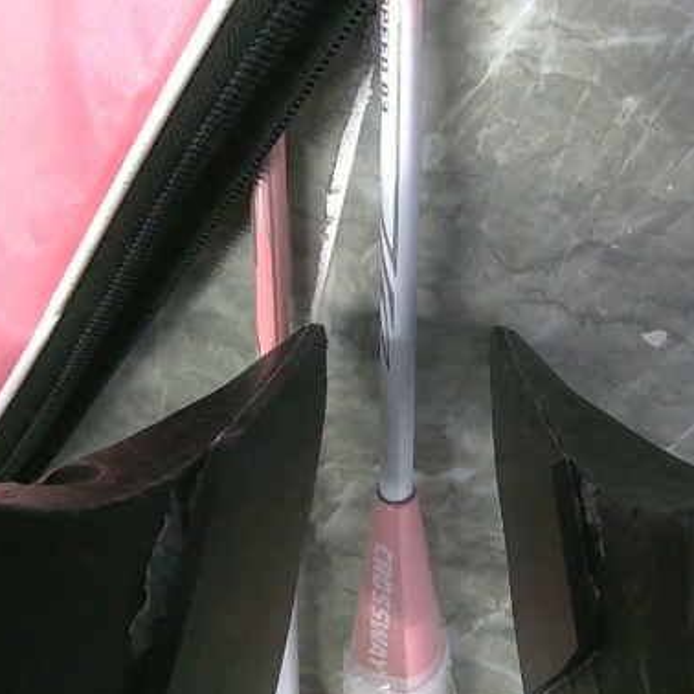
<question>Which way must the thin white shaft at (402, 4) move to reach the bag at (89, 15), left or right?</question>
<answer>left</answer>
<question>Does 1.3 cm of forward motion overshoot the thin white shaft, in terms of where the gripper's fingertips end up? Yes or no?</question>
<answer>no</answer>
